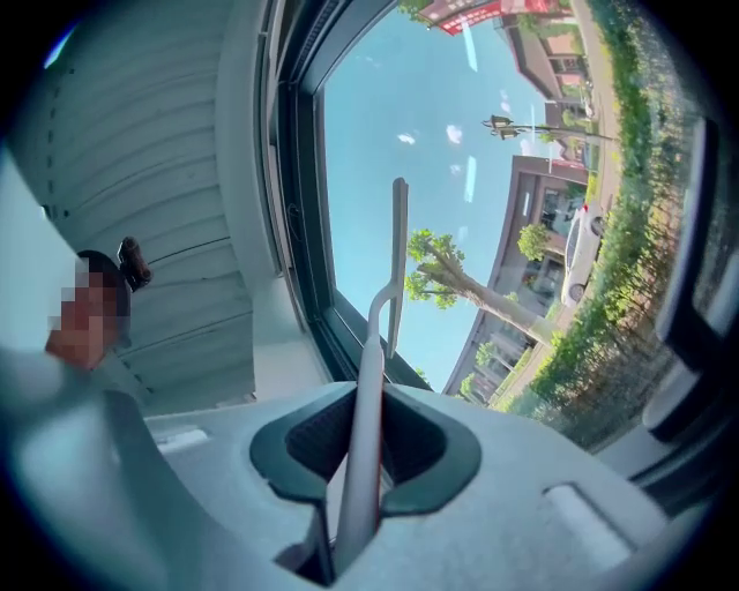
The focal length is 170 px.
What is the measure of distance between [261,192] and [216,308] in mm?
1066

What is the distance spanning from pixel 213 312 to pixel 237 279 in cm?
38.5

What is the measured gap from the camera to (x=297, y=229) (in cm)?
46.3

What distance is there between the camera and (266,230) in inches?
38.27

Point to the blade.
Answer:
(398, 260)

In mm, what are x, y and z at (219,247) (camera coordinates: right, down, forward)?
(-1166, -390, 1060)

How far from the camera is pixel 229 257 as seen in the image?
113.1 centimetres

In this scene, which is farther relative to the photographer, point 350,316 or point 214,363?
point 214,363

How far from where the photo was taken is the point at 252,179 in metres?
0.81

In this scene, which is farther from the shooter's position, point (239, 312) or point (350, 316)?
point (239, 312)

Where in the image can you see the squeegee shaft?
(366, 405)

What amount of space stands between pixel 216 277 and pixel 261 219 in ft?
2.22

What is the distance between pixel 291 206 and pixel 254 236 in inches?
31.58

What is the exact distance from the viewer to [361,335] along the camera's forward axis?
554 millimetres

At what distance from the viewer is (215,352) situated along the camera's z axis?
1.33m

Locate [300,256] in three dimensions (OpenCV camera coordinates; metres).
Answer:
(-0.220, -0.128, 0.507)

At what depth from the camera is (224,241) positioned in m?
1.06

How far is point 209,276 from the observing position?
1.09 metres

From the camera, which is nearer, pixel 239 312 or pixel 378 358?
pixel 378 358
